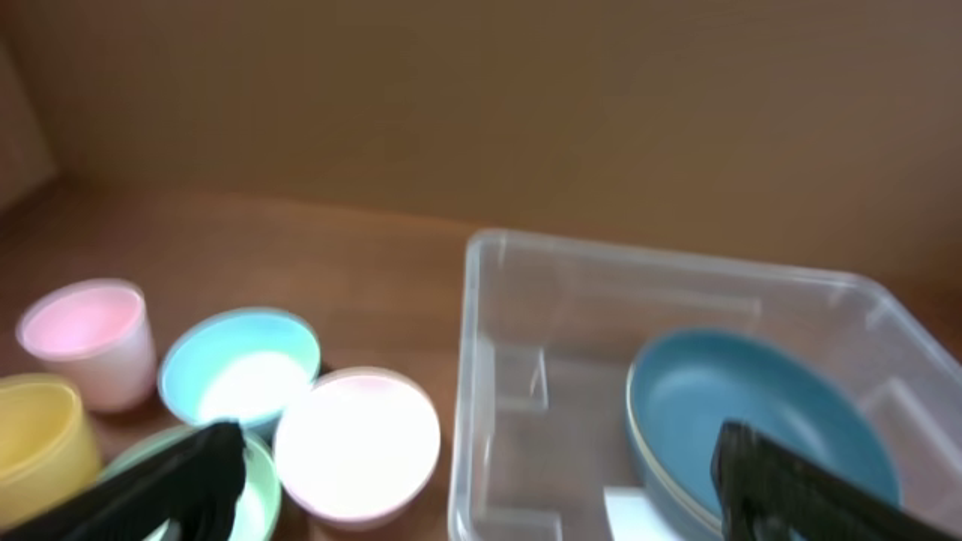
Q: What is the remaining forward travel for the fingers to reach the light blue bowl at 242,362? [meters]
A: About 0.287 meters.
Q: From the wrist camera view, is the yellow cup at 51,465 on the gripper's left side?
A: yes
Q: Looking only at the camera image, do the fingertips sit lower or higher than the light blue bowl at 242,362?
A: The fingertips are lower in the camera image.
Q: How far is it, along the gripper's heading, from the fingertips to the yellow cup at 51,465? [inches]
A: 5.4 inches in the pointing direction.
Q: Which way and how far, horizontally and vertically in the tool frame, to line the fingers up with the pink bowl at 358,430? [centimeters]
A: To center the pink bowl at 358,430 on the tool axis, the gripper moves 10.2 centimeters left and 22.0 centimeters down.
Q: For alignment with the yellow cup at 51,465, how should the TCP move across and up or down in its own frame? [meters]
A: Move the gripper 0.259 meters left and 0.160 meters down.
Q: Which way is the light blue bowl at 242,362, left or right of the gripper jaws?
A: Left.
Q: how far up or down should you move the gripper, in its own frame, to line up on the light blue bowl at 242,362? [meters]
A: Move the gripper 0.196 meters down.
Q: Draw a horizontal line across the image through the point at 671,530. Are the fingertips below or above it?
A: The fingertips appear above the point at 671,530 in the image.
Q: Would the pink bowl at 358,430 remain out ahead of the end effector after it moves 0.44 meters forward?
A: no
